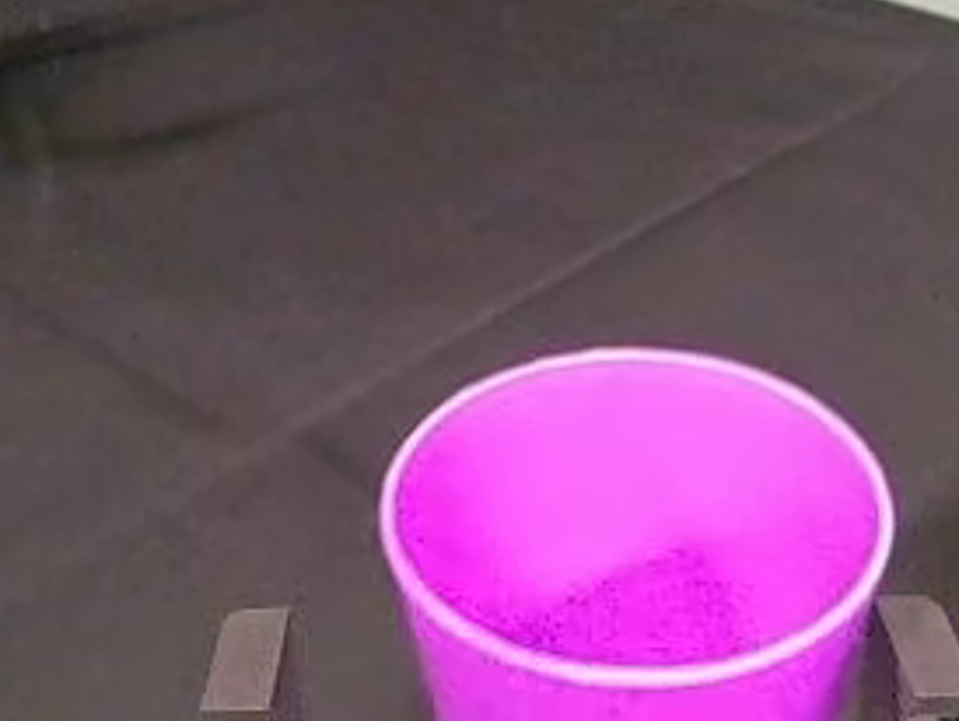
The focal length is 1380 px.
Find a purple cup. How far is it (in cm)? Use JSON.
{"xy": [638, 537], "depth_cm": 21.6}
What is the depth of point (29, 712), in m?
0.251
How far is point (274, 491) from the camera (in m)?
0.301
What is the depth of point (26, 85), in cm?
48.9
